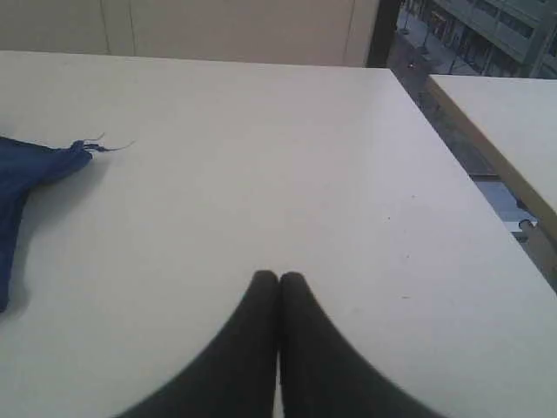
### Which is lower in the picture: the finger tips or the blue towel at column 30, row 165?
the finger tips

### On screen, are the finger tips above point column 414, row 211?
no

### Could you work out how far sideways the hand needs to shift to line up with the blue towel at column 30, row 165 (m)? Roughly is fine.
0.22 m left

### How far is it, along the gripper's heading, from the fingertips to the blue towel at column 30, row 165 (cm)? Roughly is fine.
28 cm

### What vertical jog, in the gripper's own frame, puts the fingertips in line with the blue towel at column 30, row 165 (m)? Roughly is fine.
0.04 m down

